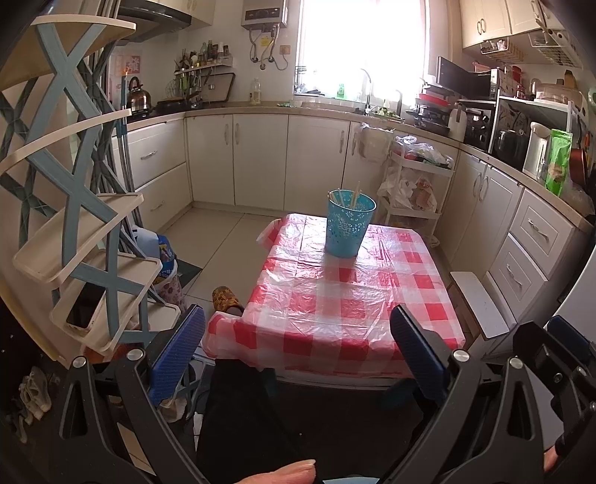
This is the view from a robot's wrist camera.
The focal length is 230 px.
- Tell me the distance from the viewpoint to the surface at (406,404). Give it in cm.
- 60.8 cm.
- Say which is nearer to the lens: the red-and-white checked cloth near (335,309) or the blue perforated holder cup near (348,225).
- The red-and-white checked cloth.
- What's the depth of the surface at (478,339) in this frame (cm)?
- 60.4 cm.
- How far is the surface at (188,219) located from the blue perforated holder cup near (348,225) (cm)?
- 138.1 cm.
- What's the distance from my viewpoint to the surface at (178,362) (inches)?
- 3.0 in.
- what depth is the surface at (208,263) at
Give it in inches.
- 48.1 in.
